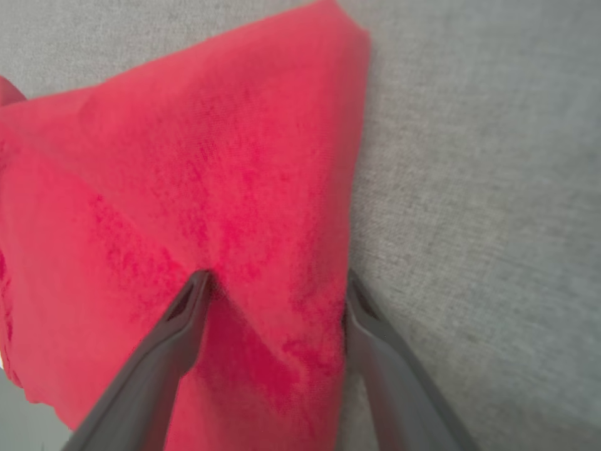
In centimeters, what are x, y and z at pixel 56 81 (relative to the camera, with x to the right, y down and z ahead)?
(-14.8, -8.8, 17.6)

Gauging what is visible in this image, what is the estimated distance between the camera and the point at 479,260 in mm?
75

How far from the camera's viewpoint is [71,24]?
0.171m

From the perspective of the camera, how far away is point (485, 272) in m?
0.075

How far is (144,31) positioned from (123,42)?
18 mm

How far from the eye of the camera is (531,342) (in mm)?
69

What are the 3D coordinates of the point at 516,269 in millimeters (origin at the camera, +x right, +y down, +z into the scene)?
(48, 10, 73)

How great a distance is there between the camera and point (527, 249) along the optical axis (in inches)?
2.83

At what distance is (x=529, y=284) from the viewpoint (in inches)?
2.80

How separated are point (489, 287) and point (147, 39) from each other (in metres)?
0.161

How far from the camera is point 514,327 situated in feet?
0.233

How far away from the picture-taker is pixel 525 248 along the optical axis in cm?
7.2

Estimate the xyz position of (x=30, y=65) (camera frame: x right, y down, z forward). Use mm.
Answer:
(-183, -110, 194)

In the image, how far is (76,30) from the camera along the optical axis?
169 millimetres
